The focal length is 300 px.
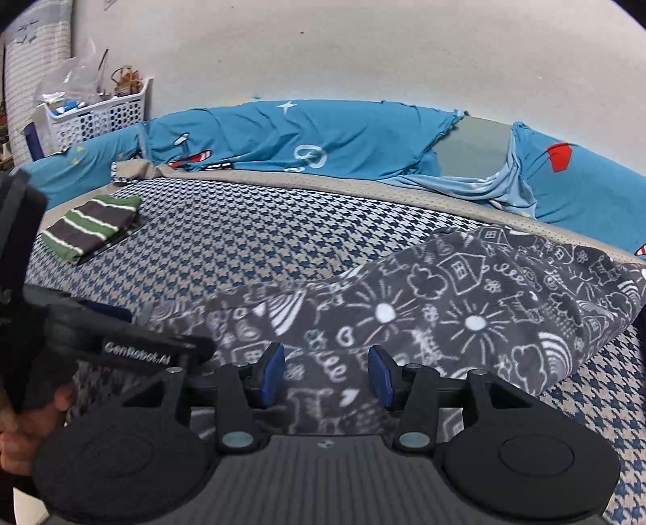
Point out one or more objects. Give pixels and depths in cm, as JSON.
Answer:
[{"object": "white basket", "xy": [101, 113], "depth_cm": 64.0}]

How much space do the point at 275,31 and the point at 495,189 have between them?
24.29 inches

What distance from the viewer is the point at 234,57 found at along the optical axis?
0.616 m

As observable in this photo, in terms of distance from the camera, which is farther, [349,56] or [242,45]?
[242,45]

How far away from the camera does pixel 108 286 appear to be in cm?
32.5

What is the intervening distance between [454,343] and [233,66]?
0.829 meters

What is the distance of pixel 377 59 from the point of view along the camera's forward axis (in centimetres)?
49.9

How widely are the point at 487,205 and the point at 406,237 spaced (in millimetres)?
189

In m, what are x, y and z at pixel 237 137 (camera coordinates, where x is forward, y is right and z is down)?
(0.624, -0.203, -0.330)

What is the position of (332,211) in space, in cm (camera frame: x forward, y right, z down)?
(47.0, 1.3, -10.9)

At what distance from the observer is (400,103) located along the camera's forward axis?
492mm

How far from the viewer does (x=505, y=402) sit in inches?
2.78

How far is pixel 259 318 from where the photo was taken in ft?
0.766

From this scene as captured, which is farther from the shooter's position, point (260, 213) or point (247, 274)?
point (260, 213)

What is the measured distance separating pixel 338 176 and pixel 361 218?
15.6 centimetres

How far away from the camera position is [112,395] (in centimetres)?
19.9

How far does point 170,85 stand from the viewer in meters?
0.739

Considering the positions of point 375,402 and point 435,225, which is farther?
point 435,225
